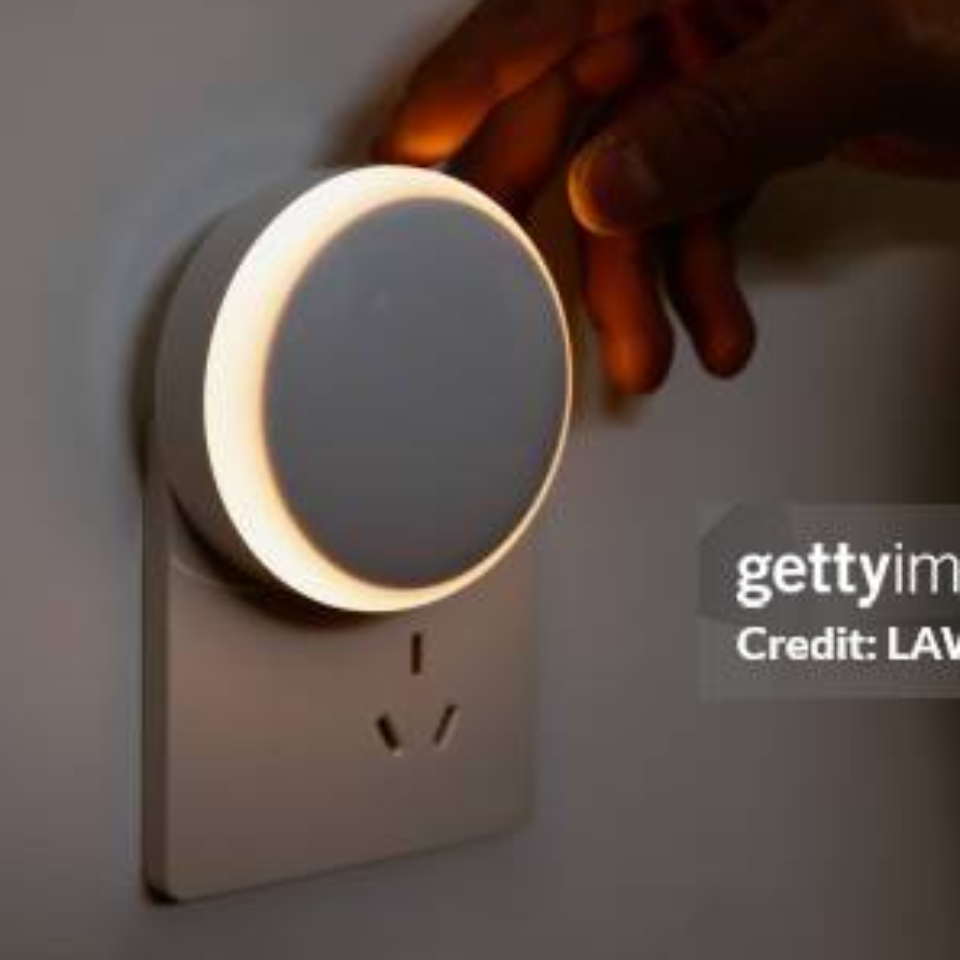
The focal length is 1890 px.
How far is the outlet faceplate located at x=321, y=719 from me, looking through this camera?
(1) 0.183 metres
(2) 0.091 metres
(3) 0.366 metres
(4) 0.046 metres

3

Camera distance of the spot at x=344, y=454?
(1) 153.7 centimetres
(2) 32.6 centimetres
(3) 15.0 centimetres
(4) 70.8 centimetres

2

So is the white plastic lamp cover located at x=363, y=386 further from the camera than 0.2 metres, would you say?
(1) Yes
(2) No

1

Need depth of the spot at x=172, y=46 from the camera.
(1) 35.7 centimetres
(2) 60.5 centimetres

1

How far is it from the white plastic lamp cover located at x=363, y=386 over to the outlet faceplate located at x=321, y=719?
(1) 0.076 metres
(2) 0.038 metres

1

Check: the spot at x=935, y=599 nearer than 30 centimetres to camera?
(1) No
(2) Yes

1

